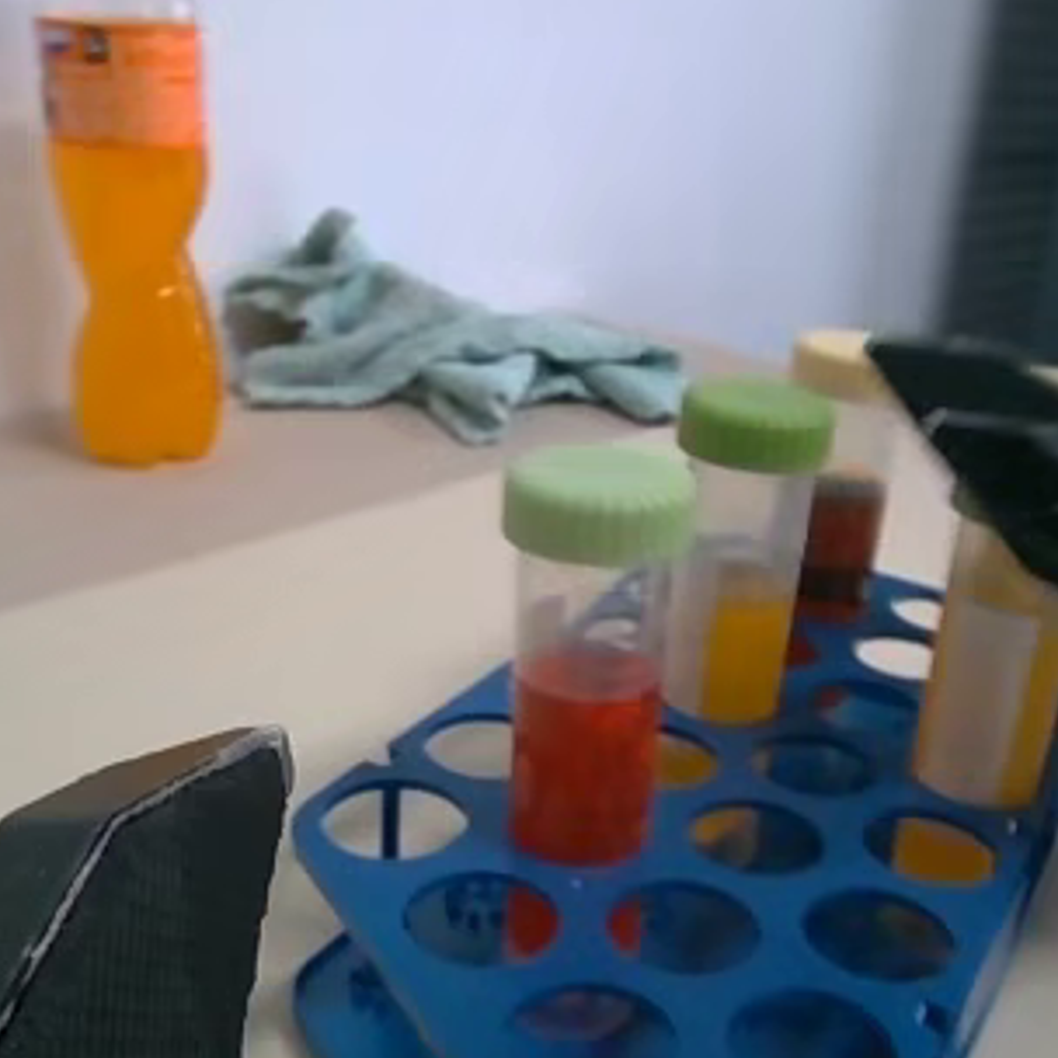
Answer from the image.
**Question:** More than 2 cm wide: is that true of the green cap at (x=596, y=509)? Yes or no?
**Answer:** yes

